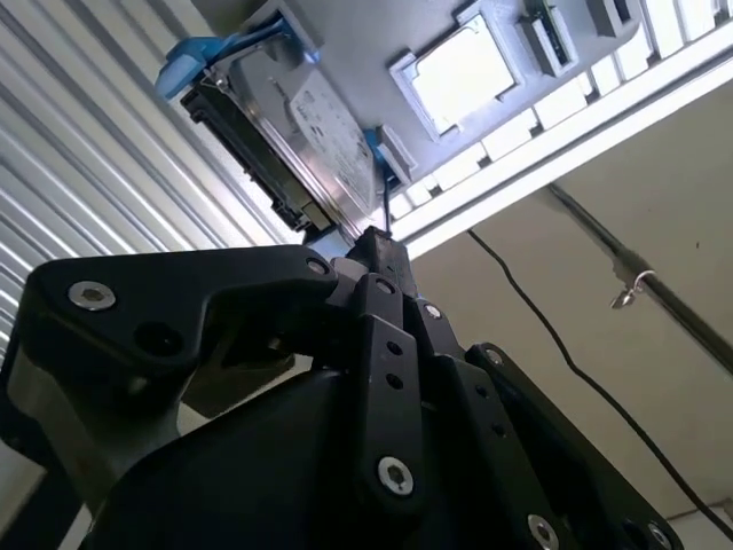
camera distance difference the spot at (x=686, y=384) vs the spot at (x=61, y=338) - 139.8 cm
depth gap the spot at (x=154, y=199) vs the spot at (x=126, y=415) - 26.8 cm
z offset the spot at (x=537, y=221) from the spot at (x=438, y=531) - 118.1 cm
